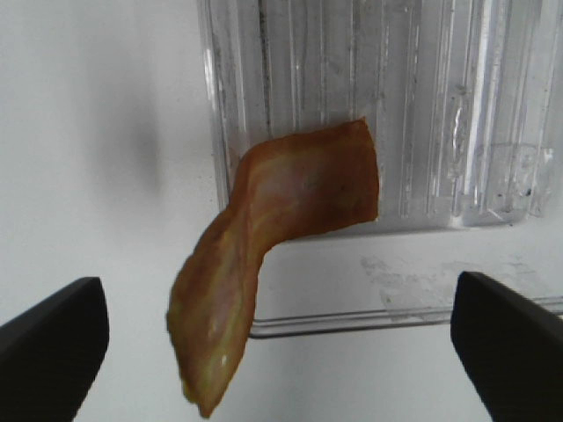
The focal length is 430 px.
The spot at pixel (456, 154) is how far from the camera (cm)? Round it. Answer: 18
Determine whether the spot at pixel (506, 389) is located at a distance greater than 16 centimeters from the camera. Answer: No.
For the log: distance between the spot at pixel (154, 57) and the spot at pixel (63, 87) (cm)? Round it. Answer: 3
What's the 3D distance the spot at pixel (128, 322) to the spot at pixel (506, 389) (cm)? Round it. Answer: 15
How far does the camera sit from the spot at pixel (501, 301) (cm)? Round it. Answer: 10
Work out whether the spot at pixel (63, 87) or the spot at pixel (128, 322) is the more distant one. Answer: spot at pixel (128, 322)
